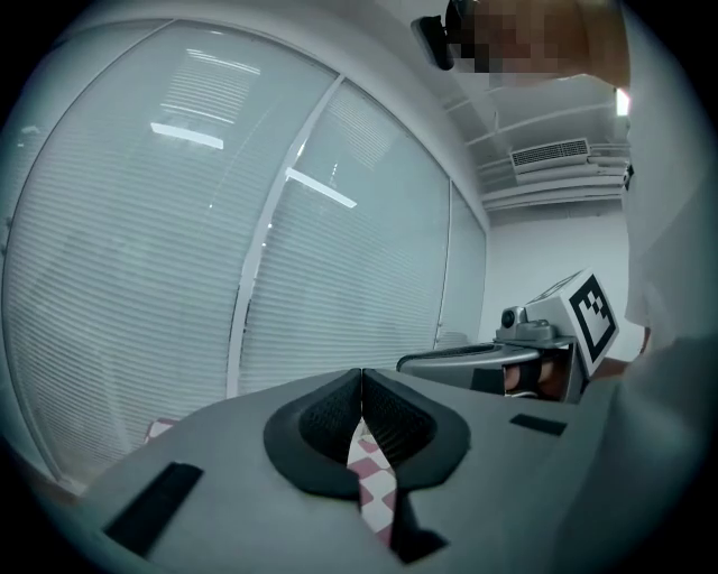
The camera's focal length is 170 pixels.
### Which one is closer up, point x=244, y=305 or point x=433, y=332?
point x=244, y=305

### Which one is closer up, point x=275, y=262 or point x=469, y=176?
point x=275, y=262

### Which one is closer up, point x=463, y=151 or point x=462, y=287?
point x=462, y=287

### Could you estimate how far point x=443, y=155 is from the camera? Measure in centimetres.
116.4

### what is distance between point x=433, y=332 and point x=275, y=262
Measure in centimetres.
100.2

